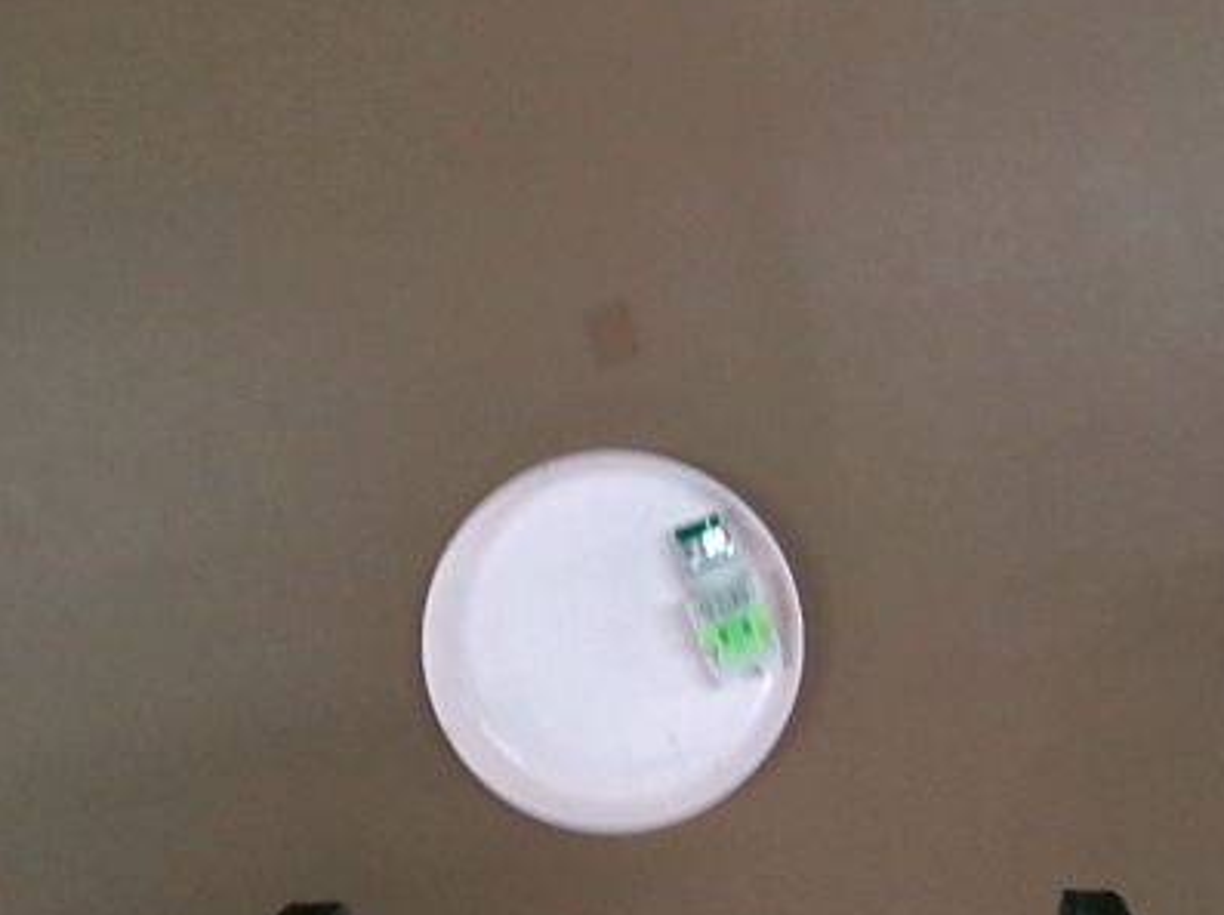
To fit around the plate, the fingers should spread 186 mm.
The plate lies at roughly 598 mm from the camera.
